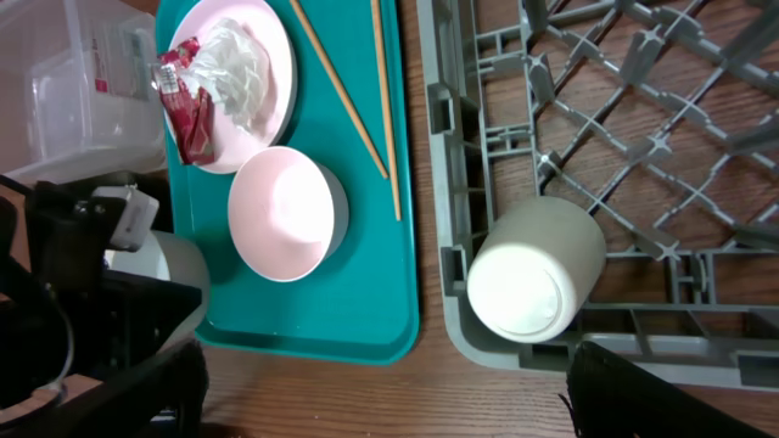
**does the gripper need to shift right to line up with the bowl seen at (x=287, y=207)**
nope

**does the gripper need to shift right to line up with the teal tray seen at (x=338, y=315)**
nope

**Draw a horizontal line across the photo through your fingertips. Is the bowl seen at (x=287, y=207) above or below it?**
In the photo, the bowl seen at (x=287, y=207) is above the fingertips.

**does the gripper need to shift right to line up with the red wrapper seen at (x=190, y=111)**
nope

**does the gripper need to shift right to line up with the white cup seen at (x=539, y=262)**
yep

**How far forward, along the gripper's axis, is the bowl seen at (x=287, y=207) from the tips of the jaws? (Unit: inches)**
About 11.4 in along the axis.

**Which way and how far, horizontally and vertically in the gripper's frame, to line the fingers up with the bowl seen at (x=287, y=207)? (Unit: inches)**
The in-plane displacement from the gripper axis to the bowl seen at (x=287, y=207) amounts to 3.9 in left and 3.3 in down.

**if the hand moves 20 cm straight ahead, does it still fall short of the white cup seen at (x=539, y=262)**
nope

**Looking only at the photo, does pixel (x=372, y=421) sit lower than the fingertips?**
Yep.

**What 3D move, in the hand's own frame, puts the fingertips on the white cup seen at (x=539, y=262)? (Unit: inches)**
Move the gripper 3.0 in right, 1.2 in down and 3.9 in forward.

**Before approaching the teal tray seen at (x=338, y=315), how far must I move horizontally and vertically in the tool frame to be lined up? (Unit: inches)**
Move 1.9 in left and 6.9 in down.

